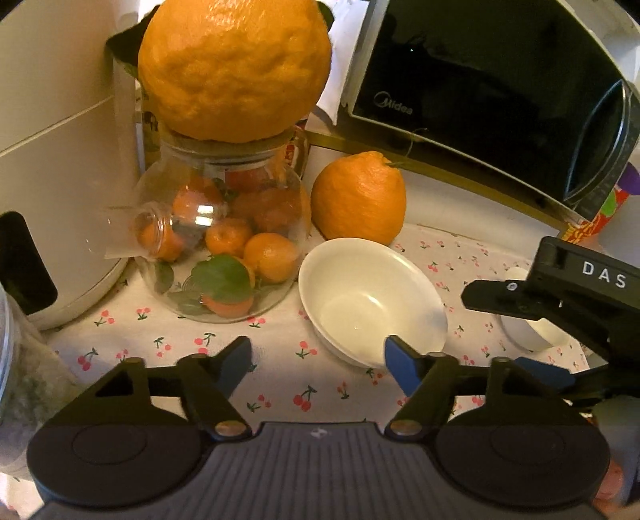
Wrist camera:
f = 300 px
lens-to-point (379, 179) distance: 25.0 centimetres
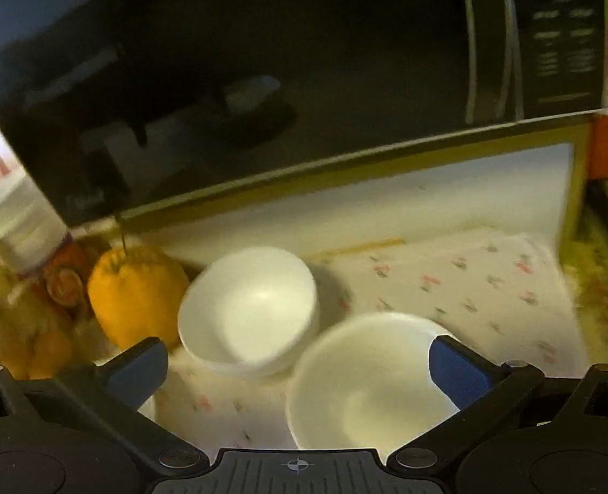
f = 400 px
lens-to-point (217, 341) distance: 33.3 centimetres
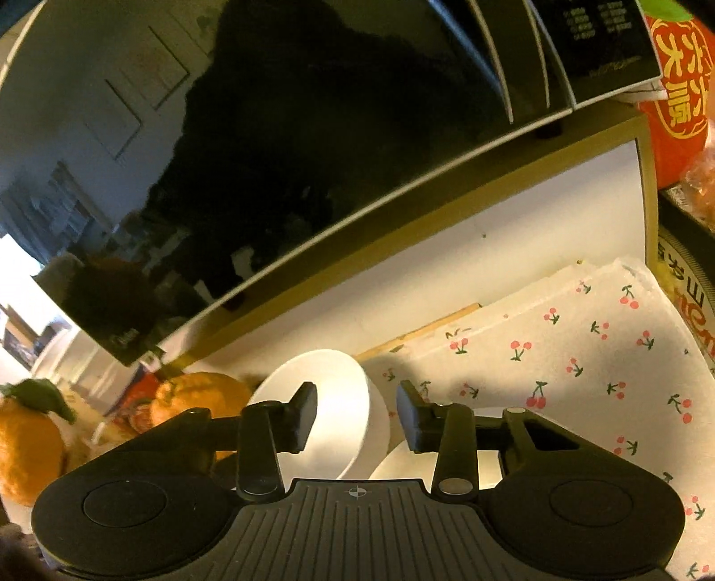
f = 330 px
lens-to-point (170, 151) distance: 12.7 centimetres
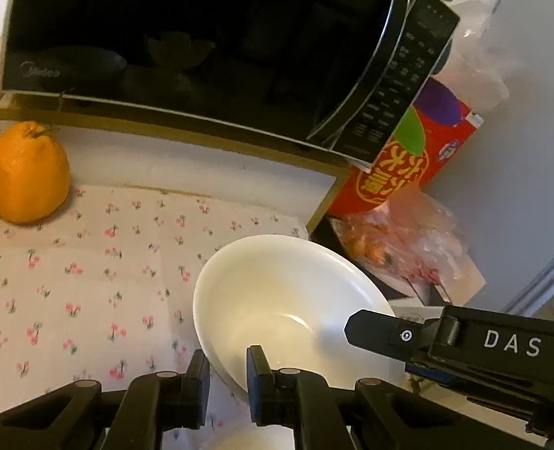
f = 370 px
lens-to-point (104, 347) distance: 26.0 centimetres
